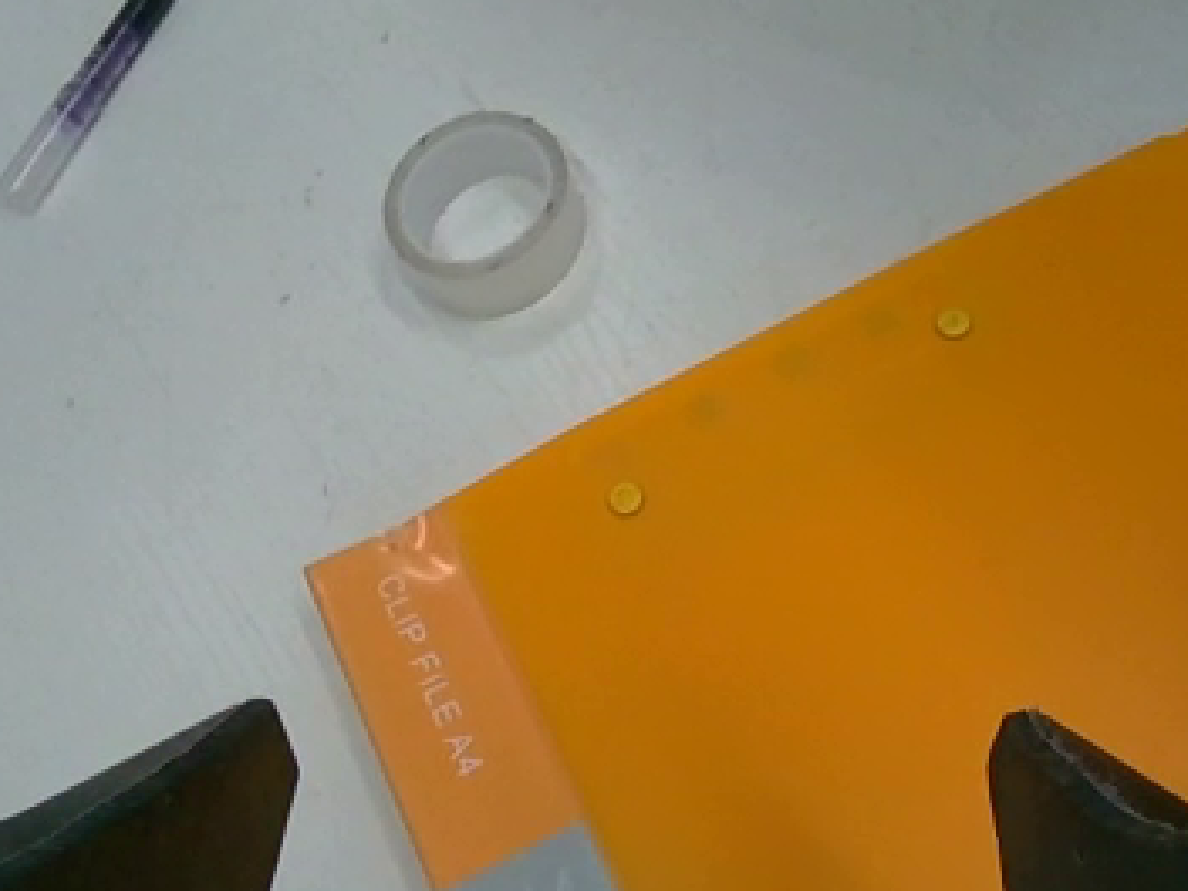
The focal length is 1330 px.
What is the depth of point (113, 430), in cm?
35.4
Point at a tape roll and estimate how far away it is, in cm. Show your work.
Location: (484, 146)
Opposite edges: (397, 250), (572, 180)
Apparent size = √((572 − 397)² + (250 − 180)²) = 188 px
True size ≈ 4.9 cm
Depth = focal length × true size / apparent size = 1330 × 4.9 / 188 = 34.7 cm
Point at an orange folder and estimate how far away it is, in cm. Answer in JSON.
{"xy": [1108, 467], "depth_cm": 29.4}
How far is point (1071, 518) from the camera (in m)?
0.290
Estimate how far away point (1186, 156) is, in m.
0.320
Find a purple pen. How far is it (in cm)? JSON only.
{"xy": [79, 102], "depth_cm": 39.3}
